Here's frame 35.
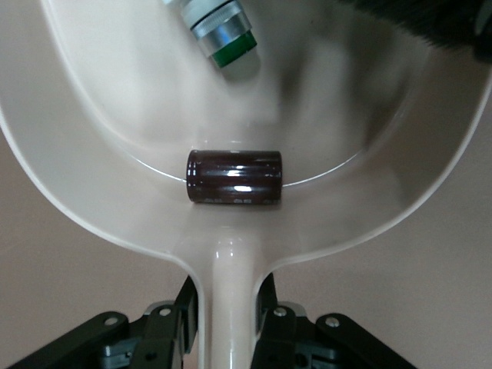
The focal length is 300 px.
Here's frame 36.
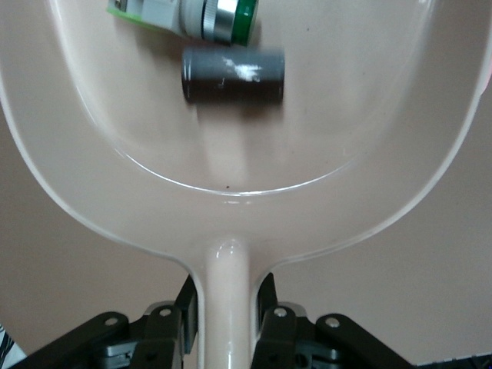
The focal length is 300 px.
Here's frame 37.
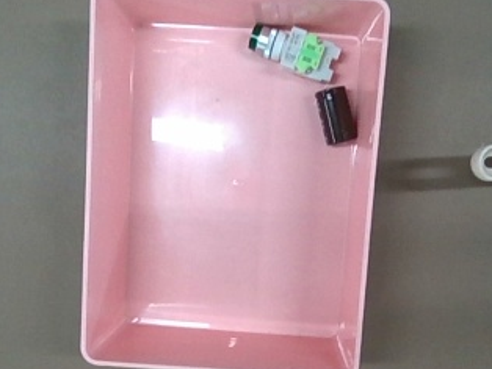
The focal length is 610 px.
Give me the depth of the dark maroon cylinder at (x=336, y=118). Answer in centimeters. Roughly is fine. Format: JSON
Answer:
{"estimate_cm": 57}
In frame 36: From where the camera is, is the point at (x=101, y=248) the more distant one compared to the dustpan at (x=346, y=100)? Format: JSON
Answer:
{"estimate": true}
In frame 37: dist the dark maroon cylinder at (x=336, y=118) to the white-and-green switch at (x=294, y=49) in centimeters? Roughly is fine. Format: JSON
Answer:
{"estimate_cm": 8}
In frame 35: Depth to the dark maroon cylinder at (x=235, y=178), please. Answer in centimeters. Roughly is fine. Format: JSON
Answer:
{"estimate_cm": 17}
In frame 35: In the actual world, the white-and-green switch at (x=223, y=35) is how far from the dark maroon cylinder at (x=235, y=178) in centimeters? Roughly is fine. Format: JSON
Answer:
{"estimate_cm": 7}
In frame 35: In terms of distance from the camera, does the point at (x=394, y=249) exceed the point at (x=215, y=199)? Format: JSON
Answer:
{"estimate": true}
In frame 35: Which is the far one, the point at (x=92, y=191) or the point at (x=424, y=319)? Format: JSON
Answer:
{"estimate": "point at (x=424, y=319)"}
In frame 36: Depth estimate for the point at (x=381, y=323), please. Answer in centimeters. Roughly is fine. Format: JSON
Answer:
{"estimate_cm": 48}
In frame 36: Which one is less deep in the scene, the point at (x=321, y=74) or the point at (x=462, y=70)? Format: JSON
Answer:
{"estimate": "point at (x=462, y=70)"}
